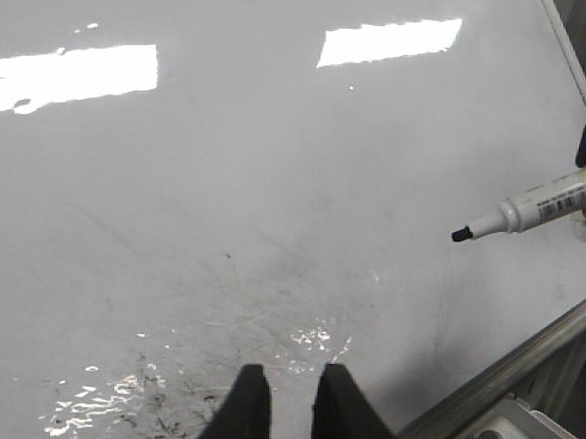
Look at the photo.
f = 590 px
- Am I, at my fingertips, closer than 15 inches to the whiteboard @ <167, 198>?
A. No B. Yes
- B. Yes
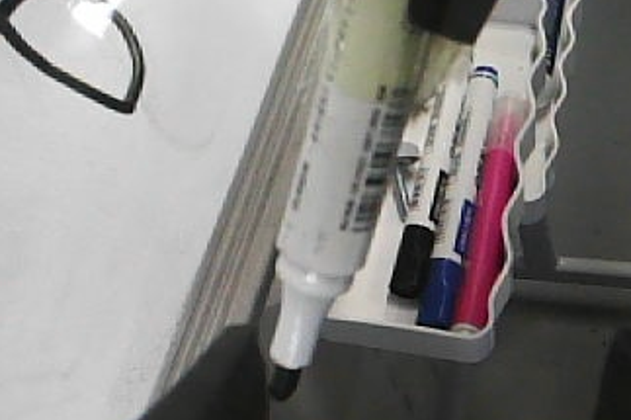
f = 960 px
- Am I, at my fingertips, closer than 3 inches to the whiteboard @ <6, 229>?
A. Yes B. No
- B. No
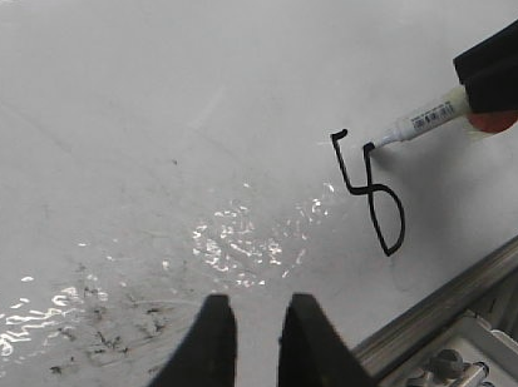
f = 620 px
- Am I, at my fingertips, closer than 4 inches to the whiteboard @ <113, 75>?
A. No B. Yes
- A. No
